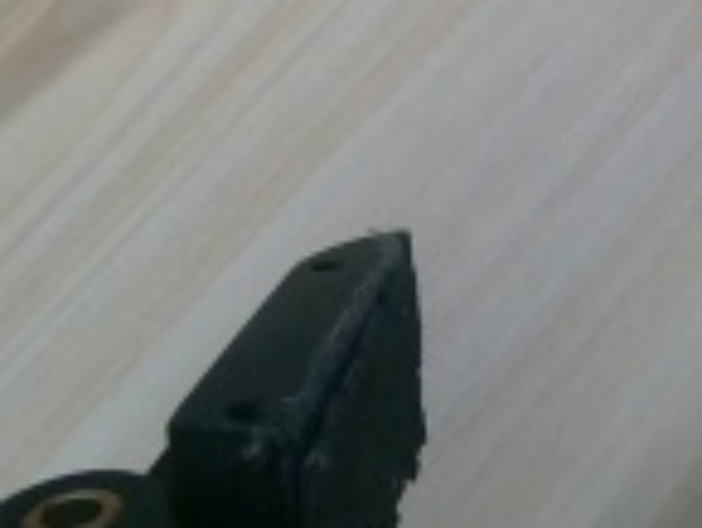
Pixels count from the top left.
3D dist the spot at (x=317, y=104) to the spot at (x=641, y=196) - 6.1 centimetres
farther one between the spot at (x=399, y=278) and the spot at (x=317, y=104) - the spot at (x=317, y=104)
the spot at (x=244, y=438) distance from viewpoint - 7.2 centimetres
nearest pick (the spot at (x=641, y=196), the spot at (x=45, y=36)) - the spot at (x=641, y=196)
